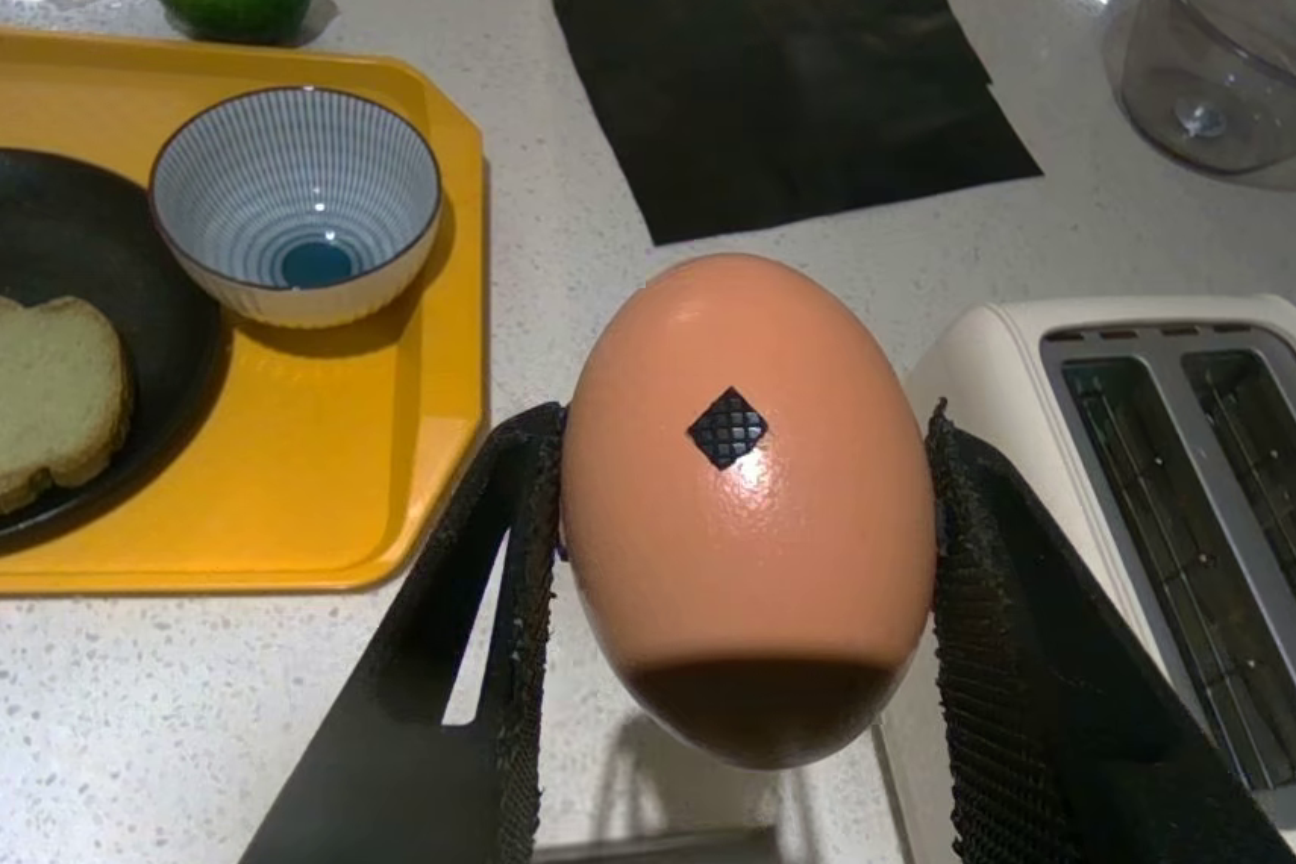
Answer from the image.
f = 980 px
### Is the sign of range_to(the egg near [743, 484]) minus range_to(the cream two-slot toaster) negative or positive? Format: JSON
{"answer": "negative"}

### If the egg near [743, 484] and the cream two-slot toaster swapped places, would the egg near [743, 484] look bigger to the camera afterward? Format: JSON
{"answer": "no"}

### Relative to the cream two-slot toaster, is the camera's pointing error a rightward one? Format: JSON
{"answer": "no"}

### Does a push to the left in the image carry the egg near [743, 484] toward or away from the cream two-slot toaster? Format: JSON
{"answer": "away from"}

